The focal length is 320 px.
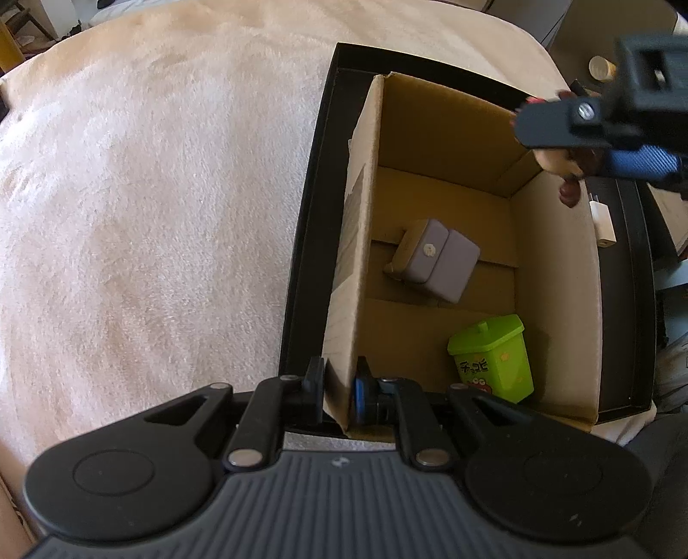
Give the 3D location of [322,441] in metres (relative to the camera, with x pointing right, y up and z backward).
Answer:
(-0.011, -0.103, -0.200)

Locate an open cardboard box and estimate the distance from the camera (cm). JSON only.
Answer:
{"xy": [555, 275], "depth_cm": 18.9}

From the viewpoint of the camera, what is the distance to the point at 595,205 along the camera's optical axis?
26.6 cm

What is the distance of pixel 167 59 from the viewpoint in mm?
260

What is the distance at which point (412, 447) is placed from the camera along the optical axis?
0.062 metres

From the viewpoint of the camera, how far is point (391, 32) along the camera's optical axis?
307 mm

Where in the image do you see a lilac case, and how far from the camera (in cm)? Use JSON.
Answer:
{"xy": [439, 267], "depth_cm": 19.1}

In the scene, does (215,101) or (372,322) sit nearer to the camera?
(372,322)

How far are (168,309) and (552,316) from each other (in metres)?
0.270

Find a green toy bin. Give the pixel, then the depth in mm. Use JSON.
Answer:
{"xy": [495, 359], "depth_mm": 169}

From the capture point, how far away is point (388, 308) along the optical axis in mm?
217

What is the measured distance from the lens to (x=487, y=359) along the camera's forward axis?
0.564ft

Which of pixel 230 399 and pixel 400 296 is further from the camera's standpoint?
pixel 400 296

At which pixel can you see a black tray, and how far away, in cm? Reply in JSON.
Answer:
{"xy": [305, 258], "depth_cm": 22.4}

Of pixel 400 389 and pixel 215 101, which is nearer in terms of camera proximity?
pixel 400 389

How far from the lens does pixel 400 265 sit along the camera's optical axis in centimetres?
19.8

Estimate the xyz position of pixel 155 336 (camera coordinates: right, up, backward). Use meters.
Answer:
(-0.129, -0.032, -0.196)

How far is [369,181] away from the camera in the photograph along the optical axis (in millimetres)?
138

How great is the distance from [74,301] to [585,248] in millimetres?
375

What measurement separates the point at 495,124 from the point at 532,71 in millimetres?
325

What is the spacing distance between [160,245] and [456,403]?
222mm
